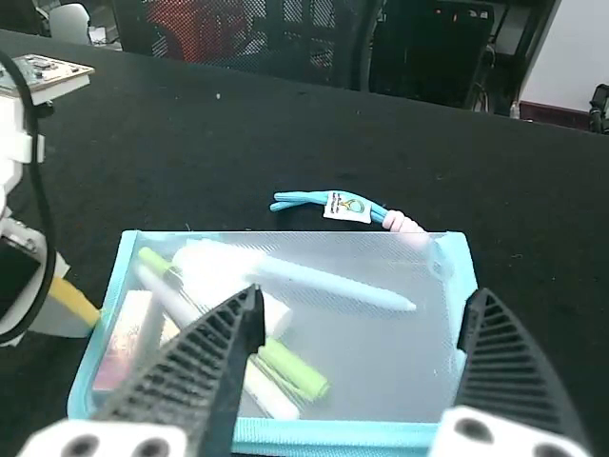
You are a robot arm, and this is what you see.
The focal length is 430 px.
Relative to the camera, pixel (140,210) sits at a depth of 33.2 centimeters.
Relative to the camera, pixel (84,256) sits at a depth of 30.5 centimeters.
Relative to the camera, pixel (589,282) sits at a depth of 28.2 centimeters.
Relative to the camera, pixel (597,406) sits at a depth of 23.0 centimeters.
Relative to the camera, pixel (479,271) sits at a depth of 29.0 centimeters.
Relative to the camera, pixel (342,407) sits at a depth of 22.9 centimeters.
